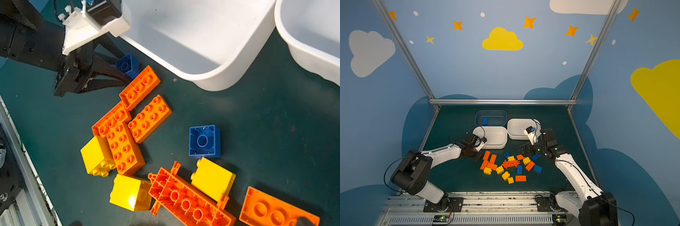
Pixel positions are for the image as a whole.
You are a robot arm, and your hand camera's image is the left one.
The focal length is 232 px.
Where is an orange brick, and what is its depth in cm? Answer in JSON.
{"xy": [139, 85], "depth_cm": 35.3}
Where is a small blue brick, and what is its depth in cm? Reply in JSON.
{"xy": [128, 63], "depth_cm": 38.2}
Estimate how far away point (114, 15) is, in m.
0.27
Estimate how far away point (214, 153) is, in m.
0.26
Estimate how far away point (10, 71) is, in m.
0.58
